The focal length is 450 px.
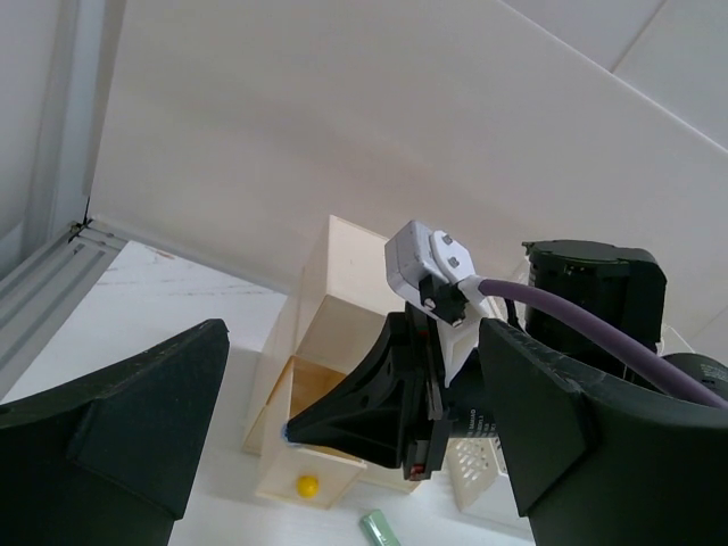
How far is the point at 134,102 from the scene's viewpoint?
0.63m

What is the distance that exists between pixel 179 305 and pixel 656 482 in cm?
65.9

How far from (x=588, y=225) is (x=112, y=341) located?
76.2 cm

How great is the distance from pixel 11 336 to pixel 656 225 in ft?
3.21

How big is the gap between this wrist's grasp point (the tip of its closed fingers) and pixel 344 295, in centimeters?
25.9

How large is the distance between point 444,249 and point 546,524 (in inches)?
5.86

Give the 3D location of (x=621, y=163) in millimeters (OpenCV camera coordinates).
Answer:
(417, -190, 724)

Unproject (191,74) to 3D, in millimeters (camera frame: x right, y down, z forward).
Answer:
(-247, -287, 619)

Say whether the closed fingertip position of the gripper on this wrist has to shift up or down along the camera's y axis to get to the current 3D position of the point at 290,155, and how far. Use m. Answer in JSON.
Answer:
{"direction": "up", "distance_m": 0.208}

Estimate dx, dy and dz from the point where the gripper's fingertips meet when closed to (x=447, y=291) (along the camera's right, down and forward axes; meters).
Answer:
(0.044, -0.010, 0.063)

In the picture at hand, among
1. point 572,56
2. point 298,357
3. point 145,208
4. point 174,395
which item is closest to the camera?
point 174,395

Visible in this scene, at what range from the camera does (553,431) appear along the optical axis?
0.295 ft

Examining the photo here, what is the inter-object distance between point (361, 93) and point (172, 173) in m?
0.32

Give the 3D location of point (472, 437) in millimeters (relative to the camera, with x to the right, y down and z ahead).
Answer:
(65, 97, 272)

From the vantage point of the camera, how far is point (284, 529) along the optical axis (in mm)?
457

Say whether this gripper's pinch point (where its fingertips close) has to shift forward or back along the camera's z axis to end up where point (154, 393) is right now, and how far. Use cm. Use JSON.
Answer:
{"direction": "back", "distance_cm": 5.2}

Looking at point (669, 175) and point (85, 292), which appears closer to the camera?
point (85, 292)

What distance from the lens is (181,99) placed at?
63.6cm

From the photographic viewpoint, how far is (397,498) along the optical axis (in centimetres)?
54.8

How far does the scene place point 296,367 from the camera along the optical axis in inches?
17.42

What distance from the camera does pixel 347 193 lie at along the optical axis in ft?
2.38

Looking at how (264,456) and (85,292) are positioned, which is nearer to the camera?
(264,456)

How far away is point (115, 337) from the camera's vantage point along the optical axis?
545mm

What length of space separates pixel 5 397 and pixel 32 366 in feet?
0.13

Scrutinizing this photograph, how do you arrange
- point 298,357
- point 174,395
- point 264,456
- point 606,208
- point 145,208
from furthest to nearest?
point 606,208
point 145,208
point 298,357
point 264,456
point 174,395

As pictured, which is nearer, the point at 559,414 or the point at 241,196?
the point at 559,414

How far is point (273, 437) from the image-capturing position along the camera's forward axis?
393 millimetres
